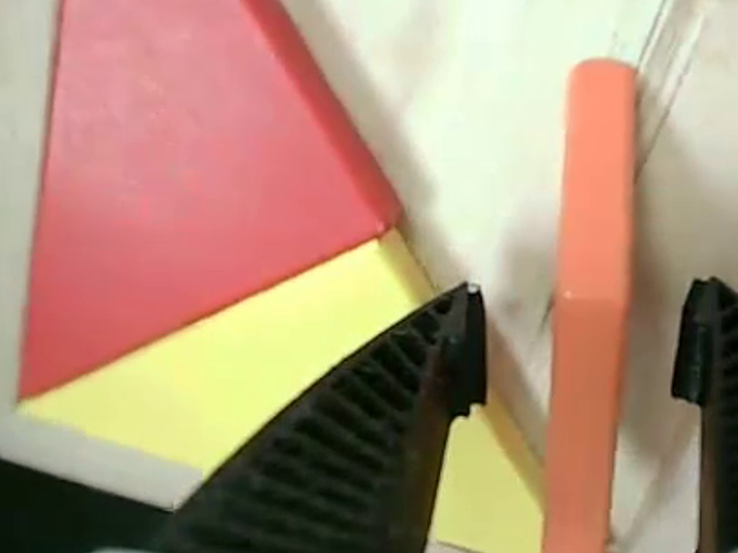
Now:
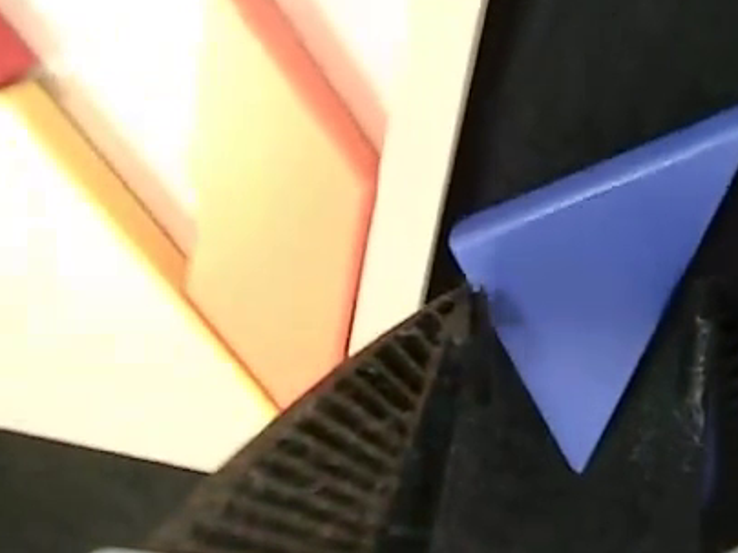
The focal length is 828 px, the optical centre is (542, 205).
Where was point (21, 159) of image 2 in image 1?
[378, 305]
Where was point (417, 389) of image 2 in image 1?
on the gripper
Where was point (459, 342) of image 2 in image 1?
on the gripper
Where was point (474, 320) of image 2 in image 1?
on the gripper
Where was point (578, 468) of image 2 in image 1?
out of view
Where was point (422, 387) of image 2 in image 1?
on the gripper
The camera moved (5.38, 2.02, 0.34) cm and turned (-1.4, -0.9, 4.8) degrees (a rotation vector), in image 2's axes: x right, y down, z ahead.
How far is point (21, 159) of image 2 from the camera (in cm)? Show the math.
Same point in image 1: (378, 305)
Lens distortion: small
With the camera's turn undone = (378, 305) rotated by (1.4, 0.9, -4.8) degrees = (400, 297)
Shift in x = 400 - 21 = 379 px
Pixels from centre = 400 - 542 = -142 px
Depth = (focal length × move right - pixels from centre × move ahead) / shift = (828 × 5.38 - (-142) × 0.34) / 379 = (4454.64 - (-48.28)) / 379 = 4502.92 / 379 = 11.9 cm
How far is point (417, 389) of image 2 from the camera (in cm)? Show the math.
Same point in image 1: it moves with the camera, so can't triangulate
Depth ≈ 10.5 cm
